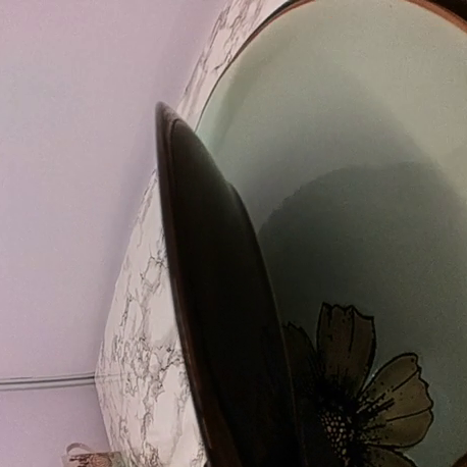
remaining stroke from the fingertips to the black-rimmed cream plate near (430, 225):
2.1 cm.
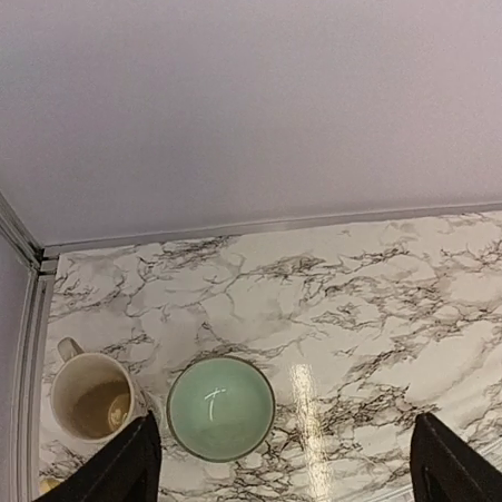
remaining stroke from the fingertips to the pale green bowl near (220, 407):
24.3 cm.
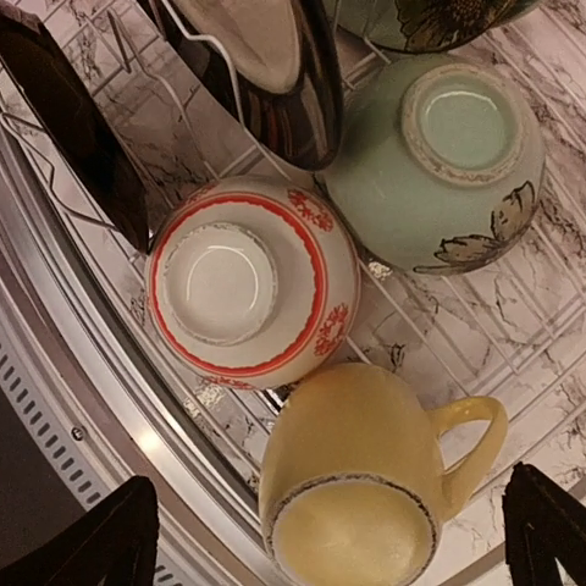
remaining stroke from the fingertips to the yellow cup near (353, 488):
1.6 cm.
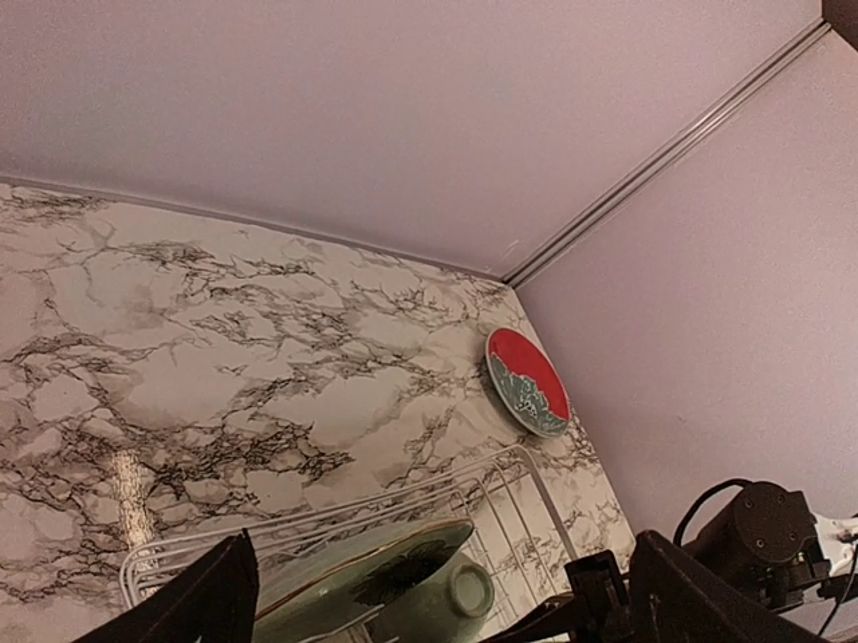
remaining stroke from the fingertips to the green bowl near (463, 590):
16.1 cm.
